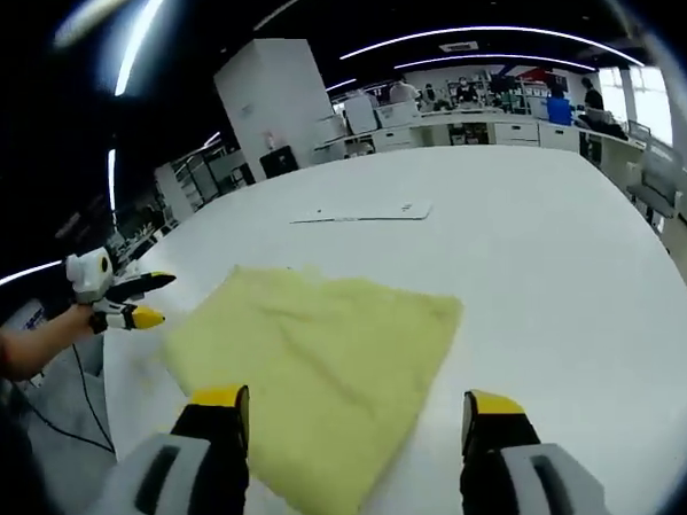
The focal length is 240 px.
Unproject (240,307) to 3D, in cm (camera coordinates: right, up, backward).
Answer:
(-14.4, -6.8, -31.1)

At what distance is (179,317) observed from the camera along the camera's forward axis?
360mm

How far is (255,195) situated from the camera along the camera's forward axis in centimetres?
105.6

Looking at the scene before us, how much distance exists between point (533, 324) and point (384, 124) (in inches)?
93.37

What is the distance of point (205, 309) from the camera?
1.127 ft

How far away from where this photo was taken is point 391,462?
112 millimetres

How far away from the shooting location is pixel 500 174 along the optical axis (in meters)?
0.441

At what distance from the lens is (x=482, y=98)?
398.2 cm

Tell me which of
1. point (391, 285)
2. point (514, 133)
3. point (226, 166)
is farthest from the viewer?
point (226, 166)

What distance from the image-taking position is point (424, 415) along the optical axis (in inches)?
5.27

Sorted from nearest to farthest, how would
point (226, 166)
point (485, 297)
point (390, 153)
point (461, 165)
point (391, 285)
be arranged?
point (485, 297) → point (391, 285) → point (461, 165) → point (390, 153) → point (226, 166)

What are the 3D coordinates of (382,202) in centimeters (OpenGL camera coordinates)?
(7.7, 11.1, -47.1)

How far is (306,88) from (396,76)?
3.742 metres

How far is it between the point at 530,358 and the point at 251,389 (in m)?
0.245

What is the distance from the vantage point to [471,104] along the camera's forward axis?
164.08 inches

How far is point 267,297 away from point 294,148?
2.754 m

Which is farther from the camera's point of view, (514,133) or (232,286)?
(514,133)

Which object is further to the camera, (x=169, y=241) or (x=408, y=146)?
(x=408, y=146)

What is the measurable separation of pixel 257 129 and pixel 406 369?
3.240 meters

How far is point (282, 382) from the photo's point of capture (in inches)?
7.52

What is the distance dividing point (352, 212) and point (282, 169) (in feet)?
7.963

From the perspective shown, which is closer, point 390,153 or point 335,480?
point 335,480

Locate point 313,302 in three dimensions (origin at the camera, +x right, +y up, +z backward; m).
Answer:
(-0.034, -0.051, -0.273)
